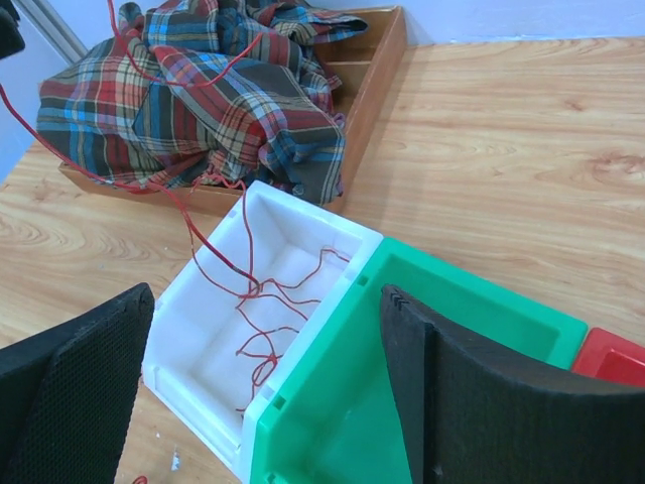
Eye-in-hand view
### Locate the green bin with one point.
(477, 304)

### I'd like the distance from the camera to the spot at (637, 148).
14.2 in

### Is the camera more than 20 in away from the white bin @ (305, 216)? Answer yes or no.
No

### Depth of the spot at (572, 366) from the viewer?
8.8 in

